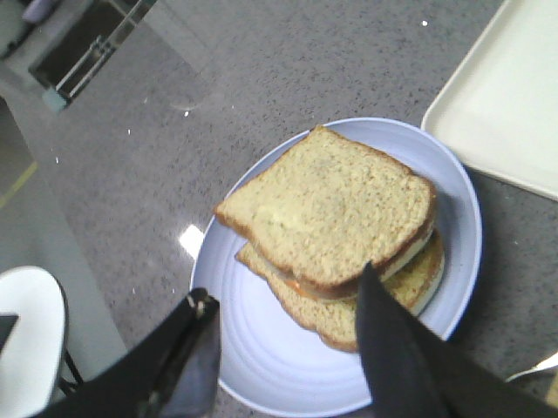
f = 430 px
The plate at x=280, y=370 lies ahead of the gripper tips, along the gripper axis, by 5.4 inches.
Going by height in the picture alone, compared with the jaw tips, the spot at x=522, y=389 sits lower.
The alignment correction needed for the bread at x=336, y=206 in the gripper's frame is 1.3 inches to the right and 1.2 inches down.
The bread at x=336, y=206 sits 10.8 inches from the camera.
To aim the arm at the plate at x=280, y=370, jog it 0.1 inches to the left and 5.6 inches down.
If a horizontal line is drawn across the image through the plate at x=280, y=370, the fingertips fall above it.
